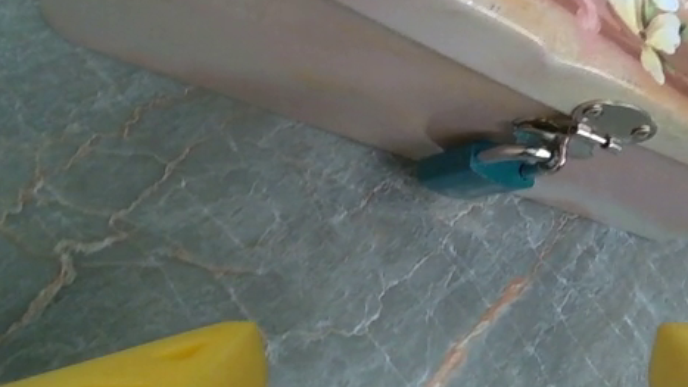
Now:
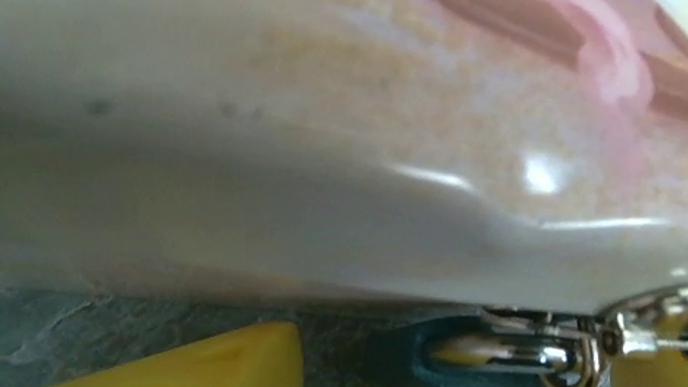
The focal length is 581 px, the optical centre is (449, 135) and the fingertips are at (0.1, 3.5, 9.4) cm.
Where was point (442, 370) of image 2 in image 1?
[486, 163]
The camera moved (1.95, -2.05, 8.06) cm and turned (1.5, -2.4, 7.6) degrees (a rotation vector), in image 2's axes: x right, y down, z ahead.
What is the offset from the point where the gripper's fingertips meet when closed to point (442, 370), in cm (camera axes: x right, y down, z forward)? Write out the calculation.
Same point in image 1: (486, 163)
Lens distortion: small
Without the rotation = (486, 163) rotated by (-1.5, 2.4, -7.6) degrees = (515, 172)
Disparity in y = 172 - 370 = -198 px
Pixels from centre = 172 - 135 = 37 px
Depth = (focal length * move down - pixels from centre * move ahead) / disparity = (581 * (-2.05) - 37 * 8.06) / (-198) = (-1191.05 - 298.22) / (-198) = -1489.27 / (-198) = 7.5 cm
Right of the camera = (x - centre x) * depth / focal length = (442 - 449) * 7.5 / 581 = -0.1 cm
Down from the camera = (y - centre y) * depth / focal length = (370 - 135) * 7.5 / 581 = 3.0 cm
Offset = (right, down, depth) - fingertips = (-0.1, 3.0, 7.5) - (0.1, 3.5, 9.4) = (-0.2, -0.5, -1.9) cm
If I closed now, would that point be between the fingertips? maybe
